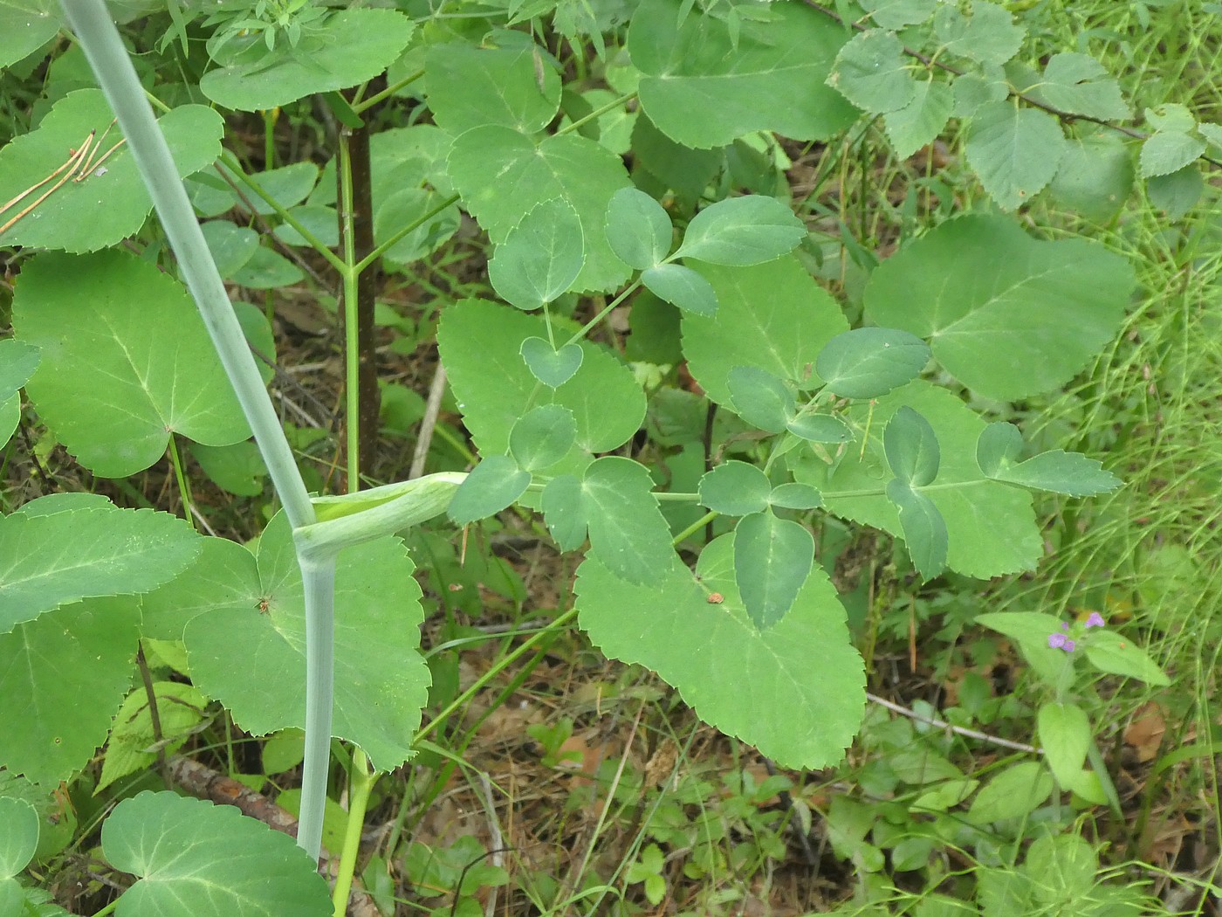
### Which is farther out, point x=157, y=315 or the small rounded leaflet at x=742, y=231?
Point x=157, y=315

### Please report the distance between the lens and the serrated green leaf at x=735, y=654. No need to be exact.
About 48 cm

### Can you tell how far point x=689, y=570 is from the camera? No need to be exact.
About 51 cm

### Guess how far point x=972, y=78 is from the lens. No need to be exact.
About 53 cm

### How far from the camera would you say point x=116, y=658 is? No need to be exact.
About 47 cm

### What's the spatial distance between the small rounded leaflet at x=742, y=231 and the serrated green leaf at x=735, y=654? No need to be exact.
About 15 cm

